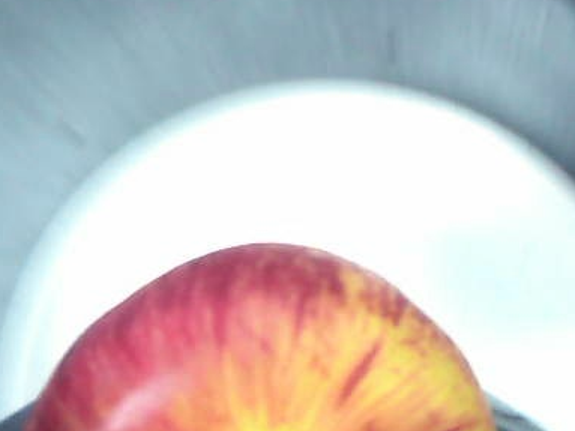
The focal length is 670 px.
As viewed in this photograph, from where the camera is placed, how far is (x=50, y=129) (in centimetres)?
25.4

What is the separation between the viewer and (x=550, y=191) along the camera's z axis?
0.207m

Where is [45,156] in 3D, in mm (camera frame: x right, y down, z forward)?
(-90, -22, 252)

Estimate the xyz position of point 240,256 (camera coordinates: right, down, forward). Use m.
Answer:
(-0.006, 0.006, 0.093)

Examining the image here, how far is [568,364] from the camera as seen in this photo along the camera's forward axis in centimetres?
20.8

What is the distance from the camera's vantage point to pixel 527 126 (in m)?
0.238

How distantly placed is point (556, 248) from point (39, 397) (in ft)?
0.541

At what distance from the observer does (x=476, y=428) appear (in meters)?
0.088

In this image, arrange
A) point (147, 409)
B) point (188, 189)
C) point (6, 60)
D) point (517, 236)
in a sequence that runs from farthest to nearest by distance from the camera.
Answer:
point (6, 60), point (188, 189), point (517, 236), point (147, 409)

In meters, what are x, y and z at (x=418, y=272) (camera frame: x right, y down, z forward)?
(0.044, 0.020, 0.231)

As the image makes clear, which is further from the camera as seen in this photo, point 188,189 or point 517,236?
point 188,189

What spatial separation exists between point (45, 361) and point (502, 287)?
154mm

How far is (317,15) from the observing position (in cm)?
25.0

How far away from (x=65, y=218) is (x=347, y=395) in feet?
0.538

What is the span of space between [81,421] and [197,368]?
16mm

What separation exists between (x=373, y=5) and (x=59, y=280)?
146 millimetres

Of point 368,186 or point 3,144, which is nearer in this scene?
point 368,186

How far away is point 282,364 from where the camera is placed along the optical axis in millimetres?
82

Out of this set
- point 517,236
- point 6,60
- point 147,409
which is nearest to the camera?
point 147,409

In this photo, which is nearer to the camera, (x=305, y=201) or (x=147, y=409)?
(x=147, y=409)

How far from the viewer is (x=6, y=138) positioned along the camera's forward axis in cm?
25.5

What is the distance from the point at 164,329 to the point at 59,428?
19mm

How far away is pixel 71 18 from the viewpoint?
0.260 meters
